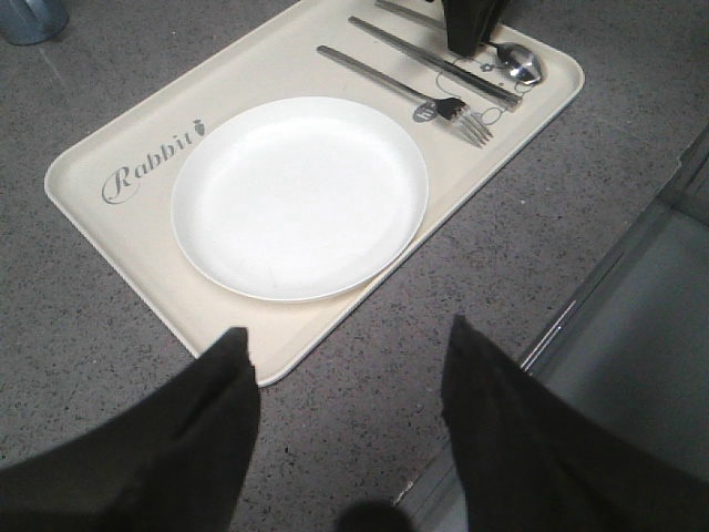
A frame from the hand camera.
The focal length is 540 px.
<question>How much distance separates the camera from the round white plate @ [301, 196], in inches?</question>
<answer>The depth is 15.9 in.</answer>
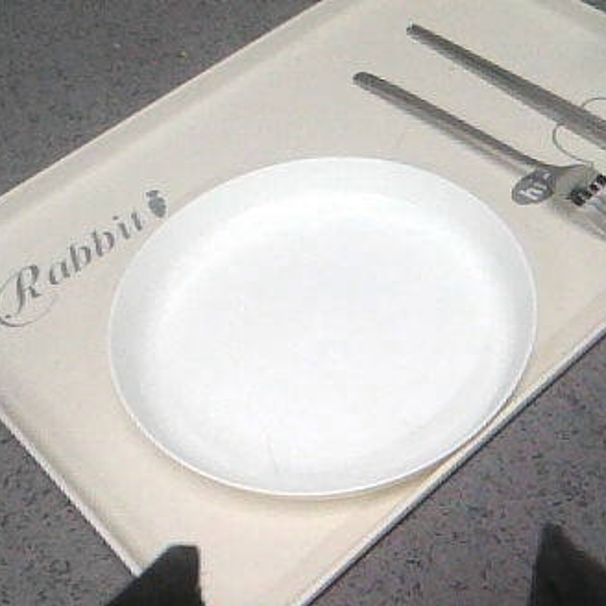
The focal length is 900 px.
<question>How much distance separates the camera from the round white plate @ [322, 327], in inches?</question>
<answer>The depth is 15.8 in.</answer>
